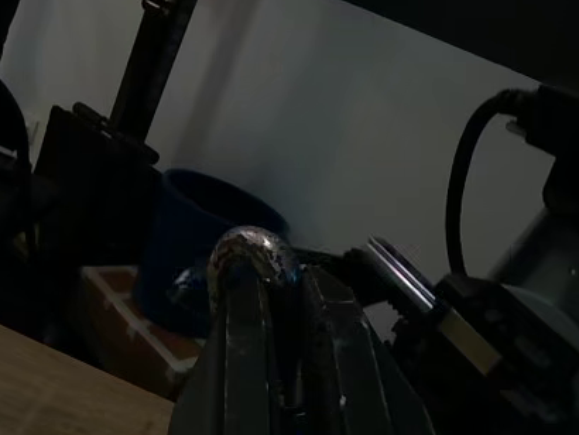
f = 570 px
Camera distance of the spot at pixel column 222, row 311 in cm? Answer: ~8.7 centimetres
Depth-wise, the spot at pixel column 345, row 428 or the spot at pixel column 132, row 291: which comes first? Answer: the spot at pixel column 345, row 428
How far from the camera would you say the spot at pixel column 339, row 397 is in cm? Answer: ~7.2 centimetres
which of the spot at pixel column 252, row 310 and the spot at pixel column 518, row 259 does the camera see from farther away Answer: the spot at pixel column 518, row 259
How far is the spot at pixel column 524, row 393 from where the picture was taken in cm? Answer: ~15.3 centimetres
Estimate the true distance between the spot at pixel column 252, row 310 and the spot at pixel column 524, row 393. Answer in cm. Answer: ~10.0 centimetres
